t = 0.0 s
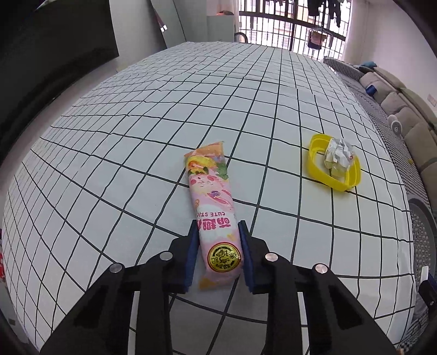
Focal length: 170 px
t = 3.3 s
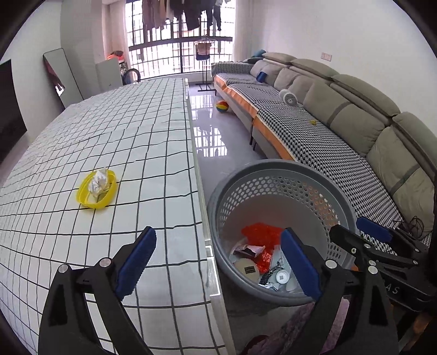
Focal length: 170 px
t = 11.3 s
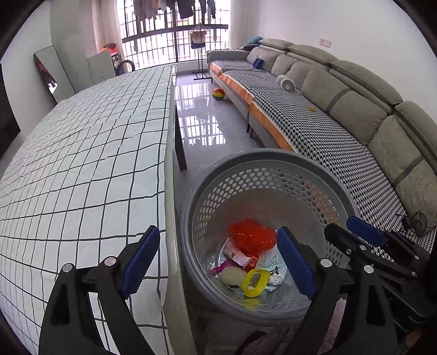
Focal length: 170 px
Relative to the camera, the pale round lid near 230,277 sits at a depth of 31.5 centimetres.
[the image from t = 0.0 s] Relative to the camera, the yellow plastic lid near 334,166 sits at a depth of 14.7 centimetres.
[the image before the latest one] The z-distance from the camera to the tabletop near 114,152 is 29.1 centimetres.
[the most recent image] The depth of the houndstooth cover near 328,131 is 80.8 centimetres.
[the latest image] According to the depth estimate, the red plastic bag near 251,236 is 34.8 centimetres from the camera.
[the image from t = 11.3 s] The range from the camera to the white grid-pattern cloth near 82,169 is 21.3 centimetres.
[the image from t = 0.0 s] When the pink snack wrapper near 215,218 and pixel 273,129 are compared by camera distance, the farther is pixel 273,129.
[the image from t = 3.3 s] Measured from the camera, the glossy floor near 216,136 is 170.2 centimetres away.
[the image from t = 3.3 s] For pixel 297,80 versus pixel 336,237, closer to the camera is pixel 336,237.
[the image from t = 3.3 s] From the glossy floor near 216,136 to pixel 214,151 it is 25.4 centimetres.
